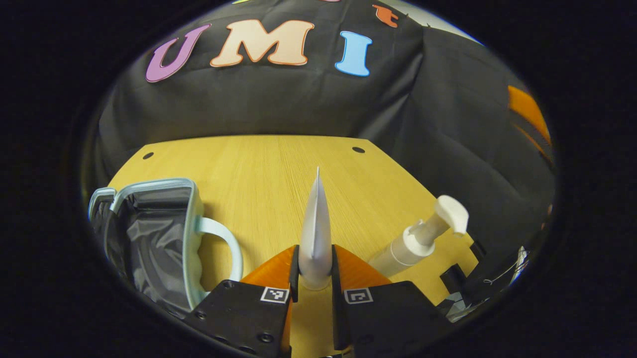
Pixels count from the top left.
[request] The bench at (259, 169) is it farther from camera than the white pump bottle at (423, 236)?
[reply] Yes
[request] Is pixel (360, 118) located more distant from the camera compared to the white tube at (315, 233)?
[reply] Yes
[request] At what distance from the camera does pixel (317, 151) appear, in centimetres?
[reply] Roughly 53.5 centimetres from the viewpoint.
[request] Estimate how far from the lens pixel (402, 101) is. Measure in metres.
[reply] Roughly 0.644 metres from the viewpoint.
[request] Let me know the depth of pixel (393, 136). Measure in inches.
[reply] Depth: 30.2 inches.
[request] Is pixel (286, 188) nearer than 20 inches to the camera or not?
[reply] Yes
